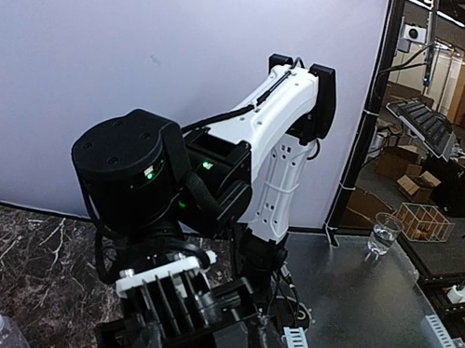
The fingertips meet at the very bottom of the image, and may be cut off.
**To grab the bottle seen at (x=0, y=333), do I steer left or right?**
left

**How far ahead along the tool axis is the bottle seen at (x=0, y=333) from the TCP (cm)?**
10.0

**In the camera's picture, would you move the gripper up or down to point at the bottle seen at (x=0, y=333)?**
down

